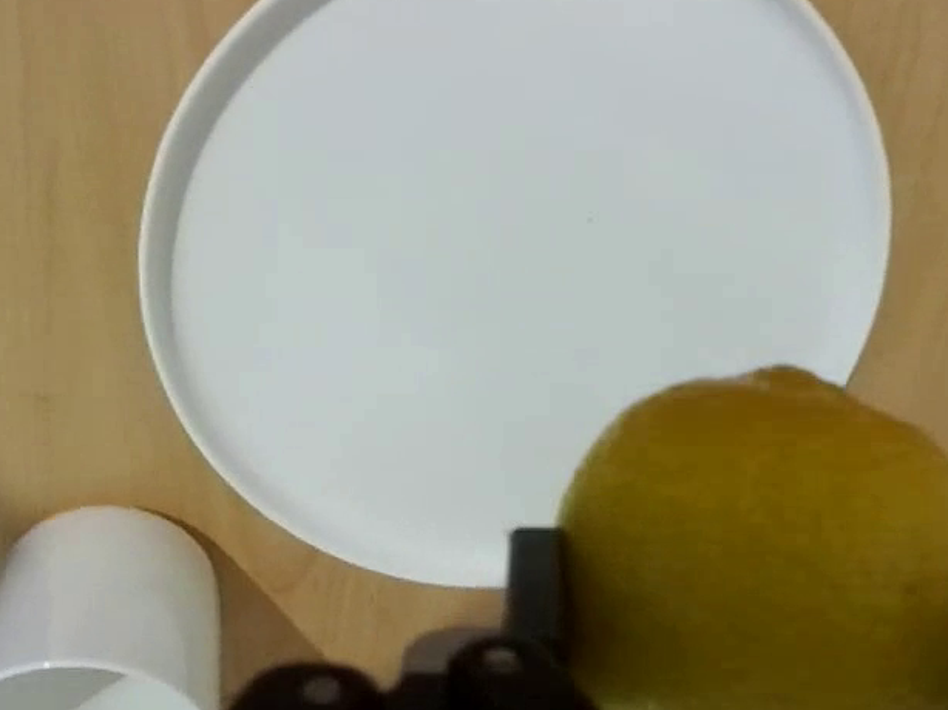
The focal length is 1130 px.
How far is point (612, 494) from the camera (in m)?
0.153
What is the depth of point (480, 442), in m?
0.443
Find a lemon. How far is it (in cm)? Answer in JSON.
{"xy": [775, 584], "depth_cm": 14.4}
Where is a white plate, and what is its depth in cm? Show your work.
Location: (513, 212)
Edges: (175, 408), (824, 24)
Size in the image = √((824 − 175)² + (408 − 24)²) = 754 px
Physical size ≈ 25.2 cm
Depth = focal length × physical size / size in the image = 1130 × 25.2 / 754 = 37.8 cm
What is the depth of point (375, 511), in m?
0.448
